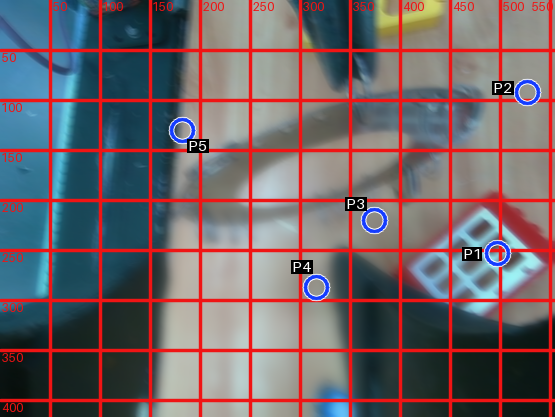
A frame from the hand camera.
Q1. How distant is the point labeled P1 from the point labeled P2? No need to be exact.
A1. 0.15 metres.

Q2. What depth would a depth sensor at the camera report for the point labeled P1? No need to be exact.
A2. 0.27 metres.

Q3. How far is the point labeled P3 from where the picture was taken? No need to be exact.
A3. 0.32 metres.

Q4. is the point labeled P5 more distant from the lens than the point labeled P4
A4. Yes.

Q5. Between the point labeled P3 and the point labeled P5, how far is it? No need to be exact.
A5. 0.21 metres.

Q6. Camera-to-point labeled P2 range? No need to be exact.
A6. 0.32 metres.

